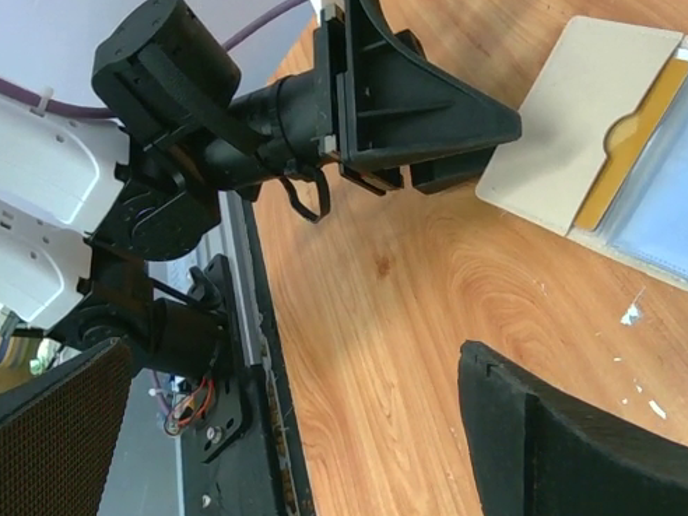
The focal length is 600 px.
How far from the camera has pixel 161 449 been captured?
0.569 m

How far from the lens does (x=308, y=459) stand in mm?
398

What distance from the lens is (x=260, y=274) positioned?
538 mm

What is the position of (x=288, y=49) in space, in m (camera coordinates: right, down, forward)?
(-0.062, -0.230, 0.670)

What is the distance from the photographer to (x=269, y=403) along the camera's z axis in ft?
1.515

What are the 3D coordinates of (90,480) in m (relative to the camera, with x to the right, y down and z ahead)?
(-0.052, 0.046, 0.120)

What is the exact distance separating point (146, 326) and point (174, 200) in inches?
5.51

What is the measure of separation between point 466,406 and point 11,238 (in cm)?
35.4

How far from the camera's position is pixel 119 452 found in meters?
0.645

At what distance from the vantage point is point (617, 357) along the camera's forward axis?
26.1 cm

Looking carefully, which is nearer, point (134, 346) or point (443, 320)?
point (443, 320)

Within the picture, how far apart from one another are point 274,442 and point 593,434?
0.378 meters

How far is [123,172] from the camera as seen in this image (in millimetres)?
357

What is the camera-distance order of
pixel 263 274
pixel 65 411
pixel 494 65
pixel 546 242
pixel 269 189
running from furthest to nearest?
pixel 269 189 → pixel 263 274 → pixel 494 65 → pixel 546 242 → pixel 65 411

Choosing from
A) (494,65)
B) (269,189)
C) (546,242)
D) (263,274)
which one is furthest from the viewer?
(269,189)

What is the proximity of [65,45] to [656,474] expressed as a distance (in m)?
0.692

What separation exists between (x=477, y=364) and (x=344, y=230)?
1.078 feet

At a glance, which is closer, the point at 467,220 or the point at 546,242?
the point at 546,242

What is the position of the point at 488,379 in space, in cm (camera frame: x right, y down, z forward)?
(3.0, 2.5, 12.4)

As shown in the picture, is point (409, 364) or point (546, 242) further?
point (409, 364)

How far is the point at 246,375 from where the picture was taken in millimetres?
486

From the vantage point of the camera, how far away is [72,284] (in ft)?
1.354

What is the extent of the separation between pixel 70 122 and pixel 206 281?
9.70 inches
